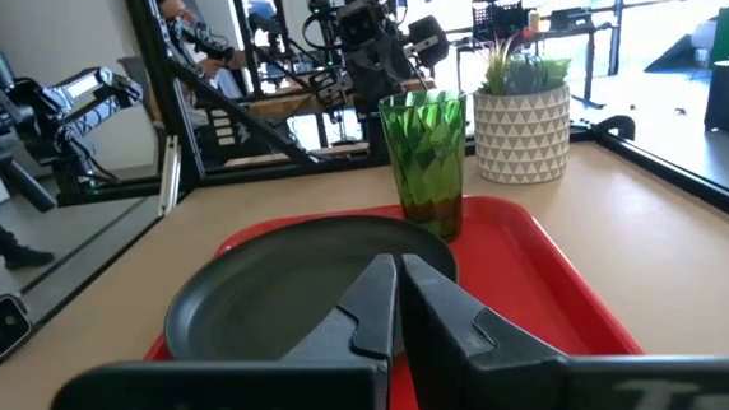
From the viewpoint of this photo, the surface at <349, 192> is 66.5 centimeters away.
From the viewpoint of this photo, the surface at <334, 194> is 66.8 centimeters away.
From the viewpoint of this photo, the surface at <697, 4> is 454.0 centimeters away.
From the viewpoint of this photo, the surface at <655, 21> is 477.8 centimeters away.
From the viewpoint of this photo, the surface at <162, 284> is 47.6 centimeters away.
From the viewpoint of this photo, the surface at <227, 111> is 73.5 centimeters away.
